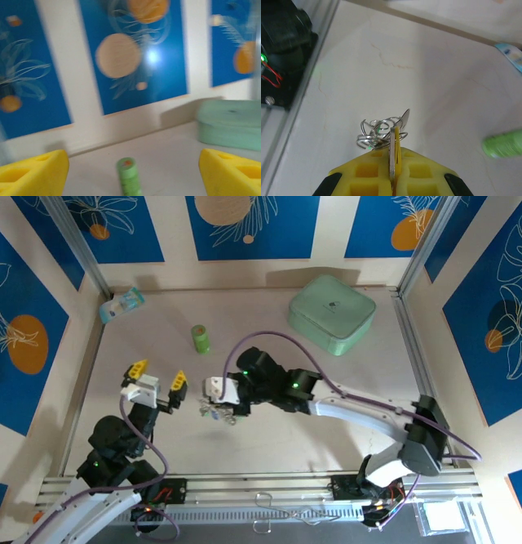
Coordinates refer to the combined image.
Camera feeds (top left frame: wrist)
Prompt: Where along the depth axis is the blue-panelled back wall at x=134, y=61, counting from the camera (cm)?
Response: I'd estimate 65.6 cm.

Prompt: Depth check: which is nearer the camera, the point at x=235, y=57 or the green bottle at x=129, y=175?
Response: Pretty sure it's the green bottle at x=129, y=175.

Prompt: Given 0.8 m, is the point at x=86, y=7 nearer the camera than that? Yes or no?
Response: yes

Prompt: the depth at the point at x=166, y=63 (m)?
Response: 0.696 m.

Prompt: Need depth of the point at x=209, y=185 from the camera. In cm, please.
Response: 8.3 cm.

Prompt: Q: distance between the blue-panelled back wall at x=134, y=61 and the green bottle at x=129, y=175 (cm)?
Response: 43.2 cm

